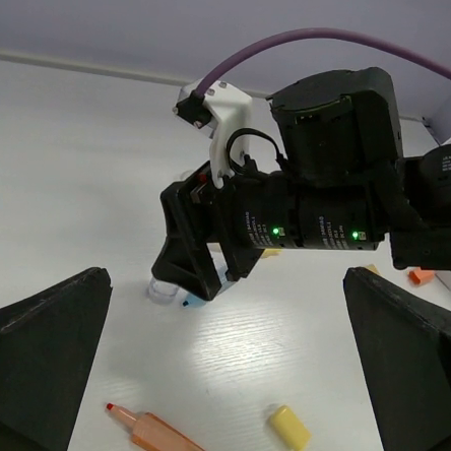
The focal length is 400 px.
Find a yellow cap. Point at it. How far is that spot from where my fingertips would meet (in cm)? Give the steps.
Where the fingertips would meet: at (226, 274), depth ≈ 14.9 cm
Yellow cap: at (284, 423), depth ≈ 38.8 cm
Forward = object depth - fingertip depth = 38.8 - 14.9 = 23.9 cm
Right of the fingertips ≈ 4.8 cm
Down from the fingertips ≈ 17.2 cm
Straight-line distance = √(forward² + right² + down²) = √(23.9² + 4.8² + 17.2²) = 29.8 cm
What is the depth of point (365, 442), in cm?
42.2
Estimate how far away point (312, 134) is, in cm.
22.3
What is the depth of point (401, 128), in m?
0.886
